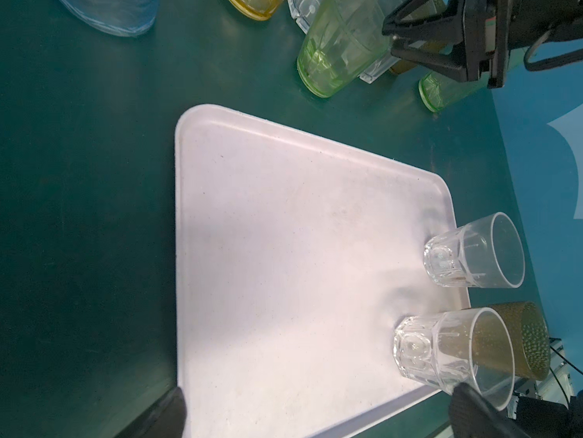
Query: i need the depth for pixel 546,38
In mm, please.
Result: Approximately 170 mm.
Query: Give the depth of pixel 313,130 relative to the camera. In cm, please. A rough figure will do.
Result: The depth is 30 cm.
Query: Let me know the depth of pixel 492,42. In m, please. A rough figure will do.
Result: 0.18 m.
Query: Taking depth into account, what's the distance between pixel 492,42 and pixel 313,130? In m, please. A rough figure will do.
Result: Roughly 0.17 m.
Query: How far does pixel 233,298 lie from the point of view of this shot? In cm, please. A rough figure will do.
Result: Approximately 21 cm.
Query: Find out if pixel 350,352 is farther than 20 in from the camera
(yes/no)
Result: No.
